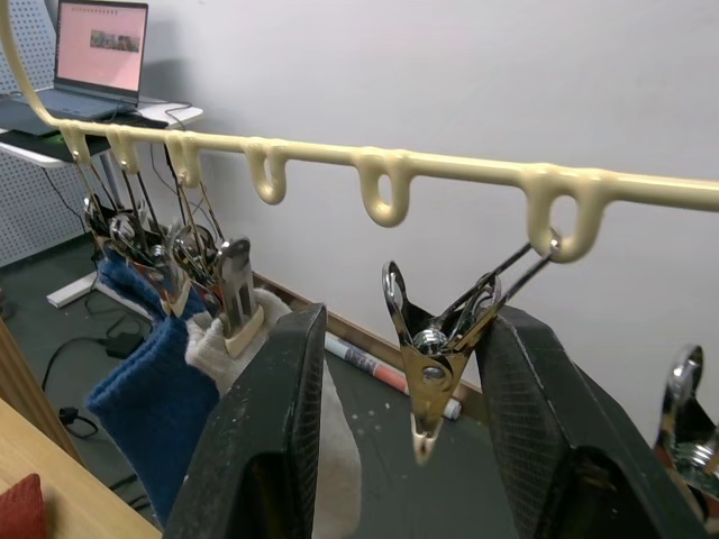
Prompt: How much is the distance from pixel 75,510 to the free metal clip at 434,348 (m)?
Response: 0.316 meters

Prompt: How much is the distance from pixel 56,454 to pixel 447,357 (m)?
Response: 0.346 meters

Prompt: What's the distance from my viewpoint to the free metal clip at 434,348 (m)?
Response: 0.097 meters

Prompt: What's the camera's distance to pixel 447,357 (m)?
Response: 0.095 meters

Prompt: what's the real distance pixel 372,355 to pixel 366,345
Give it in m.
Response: 0.033 meters

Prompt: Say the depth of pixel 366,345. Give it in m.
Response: 1.238 meters

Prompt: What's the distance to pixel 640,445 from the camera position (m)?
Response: 0.060 meters

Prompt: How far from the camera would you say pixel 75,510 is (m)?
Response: 0.288 meters

